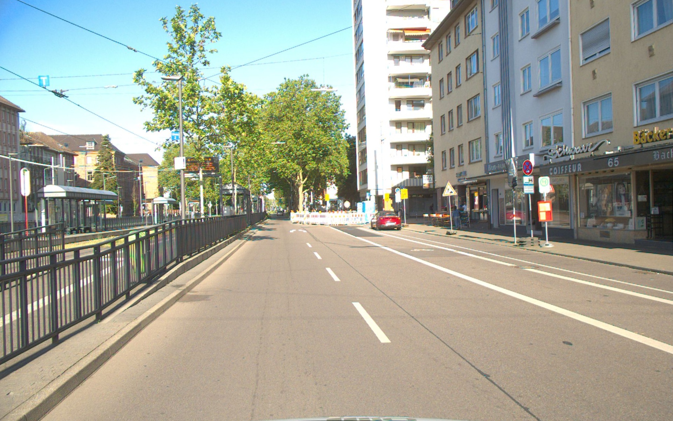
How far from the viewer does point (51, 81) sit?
17858mm

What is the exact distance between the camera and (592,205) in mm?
24032

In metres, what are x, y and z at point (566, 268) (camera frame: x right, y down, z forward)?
(6.03, 1.57, 15.22)

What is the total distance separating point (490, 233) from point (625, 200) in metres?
10.5

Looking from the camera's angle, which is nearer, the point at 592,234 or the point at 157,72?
the point at 157,72

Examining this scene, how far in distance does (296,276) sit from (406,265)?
4159 millimetres

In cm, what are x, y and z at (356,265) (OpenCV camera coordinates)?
(41, 161, 1627)

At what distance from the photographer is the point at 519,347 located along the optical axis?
6392 mm

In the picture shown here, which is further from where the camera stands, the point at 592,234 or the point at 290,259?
the point at 592,234

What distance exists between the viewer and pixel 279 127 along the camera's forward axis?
7808 centimetres

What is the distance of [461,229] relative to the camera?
3770 cm

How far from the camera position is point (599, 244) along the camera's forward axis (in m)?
21.7

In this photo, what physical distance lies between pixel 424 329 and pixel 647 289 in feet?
20.0

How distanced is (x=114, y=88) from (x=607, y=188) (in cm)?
1899

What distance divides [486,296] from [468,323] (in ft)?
8.69

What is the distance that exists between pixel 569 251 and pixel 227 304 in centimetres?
1437

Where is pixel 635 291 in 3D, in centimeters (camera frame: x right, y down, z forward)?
(563, 153, 1086)

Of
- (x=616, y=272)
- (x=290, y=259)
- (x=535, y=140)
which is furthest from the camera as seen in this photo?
(x=535, y=140)

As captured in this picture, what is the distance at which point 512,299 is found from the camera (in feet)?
32.8

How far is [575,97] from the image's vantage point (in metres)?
24.6

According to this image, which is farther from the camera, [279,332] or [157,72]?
[157,72]

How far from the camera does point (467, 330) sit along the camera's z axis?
7.35 metres

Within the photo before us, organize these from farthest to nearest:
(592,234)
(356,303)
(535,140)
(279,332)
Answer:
1. (535,140)
2. (592,234)
3. (356,303)
4. (279,332)
